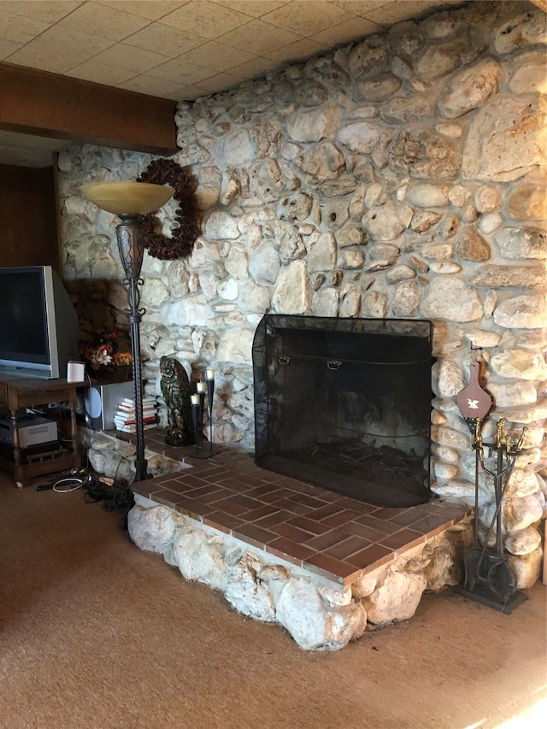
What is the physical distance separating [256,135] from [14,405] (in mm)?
2090

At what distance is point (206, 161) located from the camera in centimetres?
323

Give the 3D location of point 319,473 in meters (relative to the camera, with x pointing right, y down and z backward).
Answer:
(0.22, 0.52, -2.77)

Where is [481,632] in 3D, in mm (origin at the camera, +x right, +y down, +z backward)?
(741, 956, -2068)

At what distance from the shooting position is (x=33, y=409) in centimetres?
407

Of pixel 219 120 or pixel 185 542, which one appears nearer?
pixel 185 542

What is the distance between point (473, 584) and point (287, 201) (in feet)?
6.22

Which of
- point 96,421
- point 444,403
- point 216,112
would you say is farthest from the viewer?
point 96,421

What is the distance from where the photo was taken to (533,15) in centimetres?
201

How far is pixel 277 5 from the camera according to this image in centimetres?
212

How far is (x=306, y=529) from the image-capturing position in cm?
225

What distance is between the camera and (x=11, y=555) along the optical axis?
2.70 m

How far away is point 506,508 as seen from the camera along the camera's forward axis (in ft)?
7.52

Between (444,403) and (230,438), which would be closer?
(444,403)

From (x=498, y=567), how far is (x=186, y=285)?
2208 millimetres

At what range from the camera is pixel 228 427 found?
10.7 ft

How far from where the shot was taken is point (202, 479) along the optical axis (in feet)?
9.19

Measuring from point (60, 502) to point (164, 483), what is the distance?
36.2 inches

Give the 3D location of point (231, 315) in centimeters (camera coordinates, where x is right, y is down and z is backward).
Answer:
(-24, -27, -323)

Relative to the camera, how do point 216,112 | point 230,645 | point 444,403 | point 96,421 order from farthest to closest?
1. point 96,421
2. point 216,112
3. point 444,403
4. point 230,645

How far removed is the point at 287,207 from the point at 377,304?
71 cm

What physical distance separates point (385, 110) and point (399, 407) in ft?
4.10
